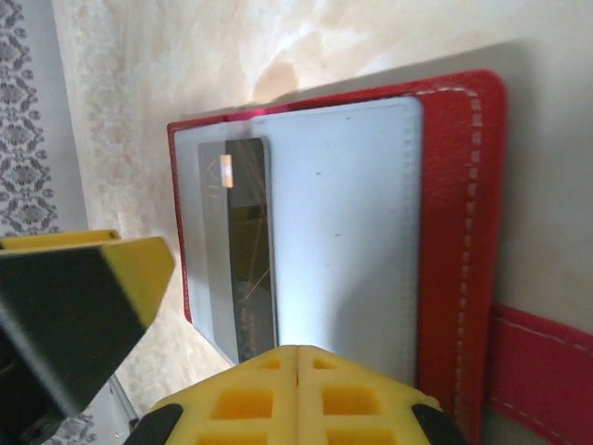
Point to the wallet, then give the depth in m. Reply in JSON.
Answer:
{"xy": [459, 232], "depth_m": 0.068}

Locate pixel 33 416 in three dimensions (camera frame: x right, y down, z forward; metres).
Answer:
(-0.085, 0.062, 0.117)

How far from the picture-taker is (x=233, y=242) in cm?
13.6

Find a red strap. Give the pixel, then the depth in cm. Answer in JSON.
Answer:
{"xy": [537, 362], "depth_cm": 6.3}

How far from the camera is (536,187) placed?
6.0 cm

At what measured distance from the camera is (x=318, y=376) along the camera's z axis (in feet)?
0.24

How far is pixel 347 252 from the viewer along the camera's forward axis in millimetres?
89

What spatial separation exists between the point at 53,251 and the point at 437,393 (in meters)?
0.12

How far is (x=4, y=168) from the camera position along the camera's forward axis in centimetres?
53.0

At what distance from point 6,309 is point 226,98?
0.330 feet

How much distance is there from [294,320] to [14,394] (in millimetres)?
92

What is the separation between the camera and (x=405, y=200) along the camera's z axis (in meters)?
0.07

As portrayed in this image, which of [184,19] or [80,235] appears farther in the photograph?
[80,235]

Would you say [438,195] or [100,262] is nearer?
[438,195]

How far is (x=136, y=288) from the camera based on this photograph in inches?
5.32

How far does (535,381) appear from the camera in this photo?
2.53 inches

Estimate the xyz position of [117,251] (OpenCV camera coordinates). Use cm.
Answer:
(-6.5, 0.9, 13.1)

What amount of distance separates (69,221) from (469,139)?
0.64 meters

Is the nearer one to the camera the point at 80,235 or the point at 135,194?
the point at 80,235
